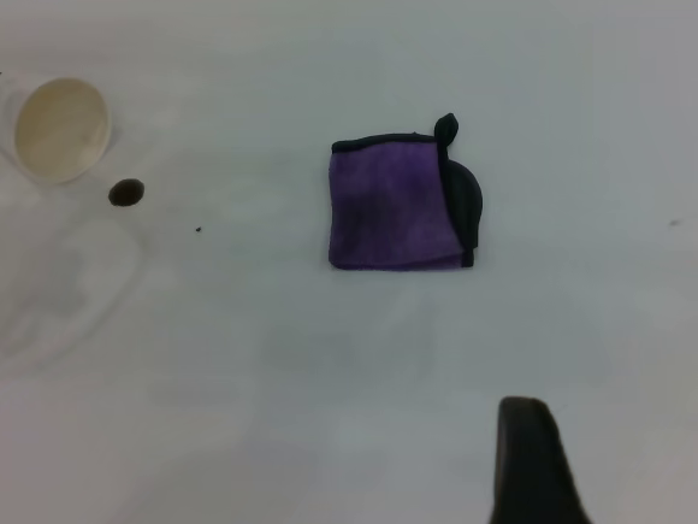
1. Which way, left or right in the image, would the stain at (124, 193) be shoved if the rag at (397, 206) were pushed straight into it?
Left
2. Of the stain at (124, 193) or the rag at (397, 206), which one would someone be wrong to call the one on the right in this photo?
The stain
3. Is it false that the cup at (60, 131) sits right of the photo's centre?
Yes
